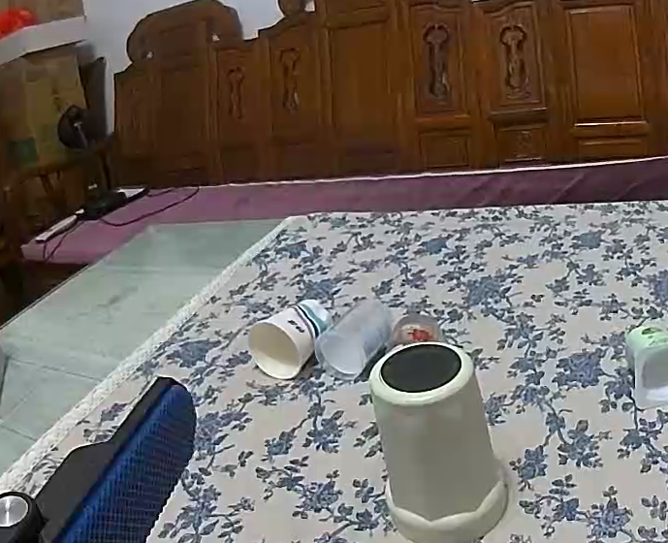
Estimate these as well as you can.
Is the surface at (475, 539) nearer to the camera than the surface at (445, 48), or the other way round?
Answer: surface at (475, 539)
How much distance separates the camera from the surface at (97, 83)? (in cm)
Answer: 225
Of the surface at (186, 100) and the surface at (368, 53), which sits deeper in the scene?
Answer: surface at (186, 100)
